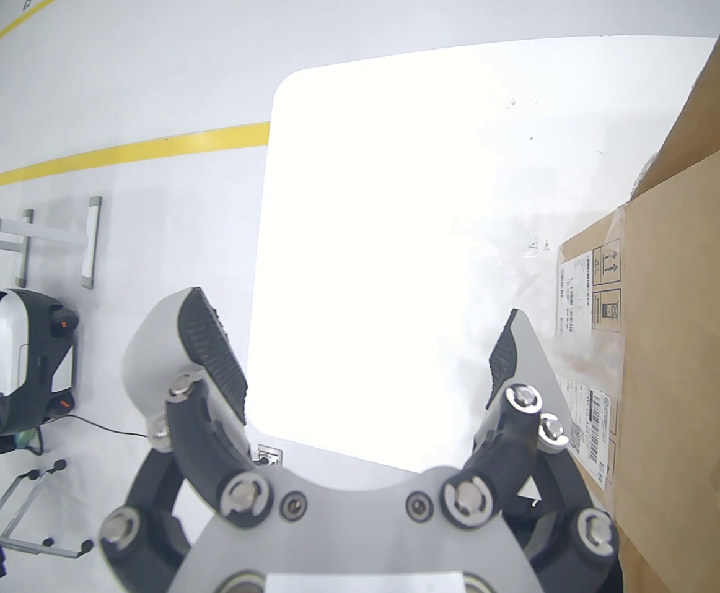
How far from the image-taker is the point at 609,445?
0.704 ft

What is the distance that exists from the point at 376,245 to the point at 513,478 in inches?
14.75

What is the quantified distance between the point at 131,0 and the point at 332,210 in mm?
2316

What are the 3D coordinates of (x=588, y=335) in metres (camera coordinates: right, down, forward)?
(0.206, 0.035, 0.258)

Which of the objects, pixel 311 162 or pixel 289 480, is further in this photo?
pixel 311 162

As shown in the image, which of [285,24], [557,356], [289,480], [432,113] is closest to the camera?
[289,480]

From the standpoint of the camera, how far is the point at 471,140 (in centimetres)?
39.0

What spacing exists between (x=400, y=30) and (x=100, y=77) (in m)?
1.720

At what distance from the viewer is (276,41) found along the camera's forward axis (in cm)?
123.7

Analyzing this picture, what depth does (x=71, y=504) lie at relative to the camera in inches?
57.45

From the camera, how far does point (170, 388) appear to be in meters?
0.082

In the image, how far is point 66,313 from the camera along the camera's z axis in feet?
4.705

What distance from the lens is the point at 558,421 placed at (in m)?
0.082

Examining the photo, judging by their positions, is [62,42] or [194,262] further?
[62,42]

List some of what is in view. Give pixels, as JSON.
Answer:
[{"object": "box wall", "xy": [686, 316]}]

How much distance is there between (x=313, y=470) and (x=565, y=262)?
1079 millimetres

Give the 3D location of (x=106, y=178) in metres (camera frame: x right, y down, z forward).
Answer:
(-1.323, -0.617, 1.474)

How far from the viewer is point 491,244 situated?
0.380 meters
